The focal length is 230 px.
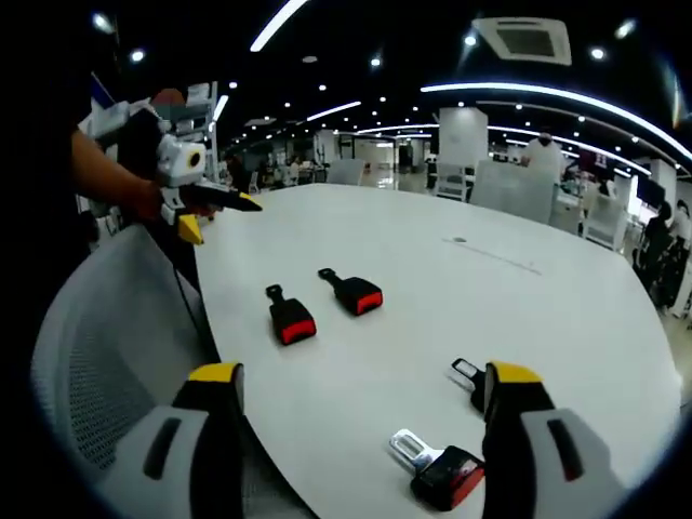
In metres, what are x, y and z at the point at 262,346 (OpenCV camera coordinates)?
(-0.120, 0.106, 0.265)

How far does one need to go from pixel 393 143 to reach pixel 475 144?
8.188 ft

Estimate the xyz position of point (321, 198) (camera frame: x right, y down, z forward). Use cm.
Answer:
(-18.1, -36.3, 120.8)

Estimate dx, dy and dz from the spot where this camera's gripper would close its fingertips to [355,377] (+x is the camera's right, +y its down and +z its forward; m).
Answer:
(-0.003, 0.061, 0.100)

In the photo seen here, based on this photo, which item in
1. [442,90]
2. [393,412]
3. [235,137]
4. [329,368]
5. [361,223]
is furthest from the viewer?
[235,137]

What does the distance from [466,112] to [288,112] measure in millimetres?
4408

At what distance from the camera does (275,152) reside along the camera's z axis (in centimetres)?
569.8

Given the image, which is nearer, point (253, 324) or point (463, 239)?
point (253, 324)

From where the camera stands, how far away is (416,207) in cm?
97.6

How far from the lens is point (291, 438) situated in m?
0.157

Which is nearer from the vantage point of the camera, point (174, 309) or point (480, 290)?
point (174, 309)

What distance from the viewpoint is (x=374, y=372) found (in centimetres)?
23.1

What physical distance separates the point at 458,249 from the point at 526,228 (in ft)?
1.580

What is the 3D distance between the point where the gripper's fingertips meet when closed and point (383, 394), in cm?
10.8

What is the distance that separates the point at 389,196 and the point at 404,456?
122.6 cm

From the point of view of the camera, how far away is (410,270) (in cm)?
44.1

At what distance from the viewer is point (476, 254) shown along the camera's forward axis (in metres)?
0.504

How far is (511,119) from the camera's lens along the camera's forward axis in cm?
384.1

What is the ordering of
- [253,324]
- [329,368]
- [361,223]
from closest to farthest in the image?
[329,368], [253,324], [361,223]

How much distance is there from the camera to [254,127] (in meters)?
5.223

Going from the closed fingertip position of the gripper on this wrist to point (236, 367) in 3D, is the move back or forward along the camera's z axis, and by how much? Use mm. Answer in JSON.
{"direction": "back", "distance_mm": 31}

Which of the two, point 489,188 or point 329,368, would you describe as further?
point 489,188

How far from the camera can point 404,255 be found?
1.661ft

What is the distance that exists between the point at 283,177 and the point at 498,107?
558.7cm

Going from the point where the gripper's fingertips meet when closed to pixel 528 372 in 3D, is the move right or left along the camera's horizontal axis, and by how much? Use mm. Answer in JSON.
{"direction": "right", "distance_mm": 77}

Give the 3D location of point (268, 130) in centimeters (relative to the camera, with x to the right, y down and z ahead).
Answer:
(-247.0, -386.1, 539.8)

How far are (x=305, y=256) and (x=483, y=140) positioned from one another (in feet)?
17.633
